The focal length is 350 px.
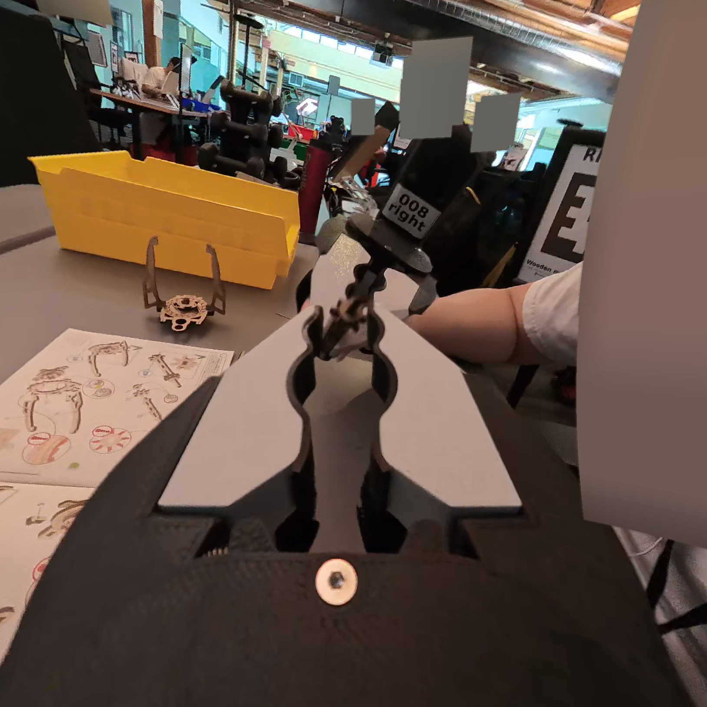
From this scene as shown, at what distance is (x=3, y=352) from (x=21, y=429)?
9.4cm

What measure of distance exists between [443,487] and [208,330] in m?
0.339

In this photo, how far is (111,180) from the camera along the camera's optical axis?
0.379m

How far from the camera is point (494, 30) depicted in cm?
469.5

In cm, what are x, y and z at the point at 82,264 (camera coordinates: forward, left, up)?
(40.8, 32.5, 10.8)

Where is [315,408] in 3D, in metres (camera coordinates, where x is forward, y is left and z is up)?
(0.301, 0.034, -0.046)

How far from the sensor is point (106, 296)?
1.189ft

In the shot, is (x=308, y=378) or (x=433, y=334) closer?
(x=308, y=378)

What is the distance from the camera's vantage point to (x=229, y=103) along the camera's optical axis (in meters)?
0.960

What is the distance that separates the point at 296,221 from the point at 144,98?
426.9cm

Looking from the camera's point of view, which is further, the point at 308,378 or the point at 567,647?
the point at 308,378

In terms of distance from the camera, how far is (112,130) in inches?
163.65

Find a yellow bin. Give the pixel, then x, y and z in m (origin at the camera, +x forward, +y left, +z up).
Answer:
[165,209], at (0.401, 0.223, 0.171)

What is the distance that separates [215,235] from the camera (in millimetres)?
422

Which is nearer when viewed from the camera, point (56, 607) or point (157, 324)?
point (56, 607)

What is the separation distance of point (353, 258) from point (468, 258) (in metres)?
1.510

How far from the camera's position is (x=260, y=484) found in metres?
0.068

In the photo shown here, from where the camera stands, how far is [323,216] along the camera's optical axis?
1.012 m
